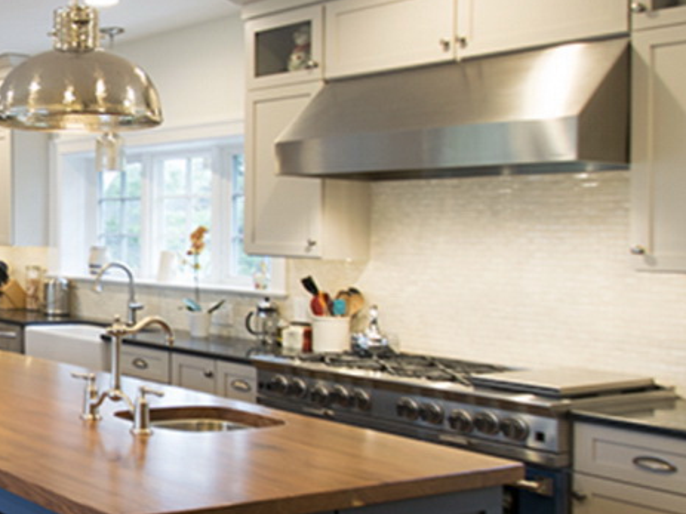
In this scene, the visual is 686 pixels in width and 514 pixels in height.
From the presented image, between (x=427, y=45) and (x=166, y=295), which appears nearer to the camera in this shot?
(x=427, y=45)

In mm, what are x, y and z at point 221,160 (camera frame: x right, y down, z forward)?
(-676, -531, 6200)

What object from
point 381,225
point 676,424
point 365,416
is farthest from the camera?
point 381,225

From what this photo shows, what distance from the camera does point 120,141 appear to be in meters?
6.48

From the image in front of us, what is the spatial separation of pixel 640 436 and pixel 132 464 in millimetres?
1705

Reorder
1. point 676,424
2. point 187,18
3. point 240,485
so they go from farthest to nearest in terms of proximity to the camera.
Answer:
point 187,18 → point 676,424 → point 240,485

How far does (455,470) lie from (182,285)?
4.15m

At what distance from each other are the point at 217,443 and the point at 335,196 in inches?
97.5

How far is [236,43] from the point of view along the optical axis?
5.97 meters

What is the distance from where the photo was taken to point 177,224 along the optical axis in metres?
6.61

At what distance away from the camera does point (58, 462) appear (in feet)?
7.56

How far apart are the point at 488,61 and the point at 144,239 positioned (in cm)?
320

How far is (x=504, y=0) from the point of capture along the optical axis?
4.15 m

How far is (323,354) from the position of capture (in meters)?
4.86

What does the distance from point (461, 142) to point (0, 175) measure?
14.4ft

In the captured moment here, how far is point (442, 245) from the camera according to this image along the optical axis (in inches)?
190

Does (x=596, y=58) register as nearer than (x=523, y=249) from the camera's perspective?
Yes

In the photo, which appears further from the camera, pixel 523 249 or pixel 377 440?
pixel 523 249

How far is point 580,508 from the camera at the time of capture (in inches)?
140

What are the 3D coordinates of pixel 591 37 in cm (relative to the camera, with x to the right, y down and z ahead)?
(81, -72, 386)

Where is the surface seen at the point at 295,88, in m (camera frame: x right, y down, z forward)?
(-0.21, -0.74, 4.99)

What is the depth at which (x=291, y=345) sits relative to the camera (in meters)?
5.22

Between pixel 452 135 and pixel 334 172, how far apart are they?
0.66 metres
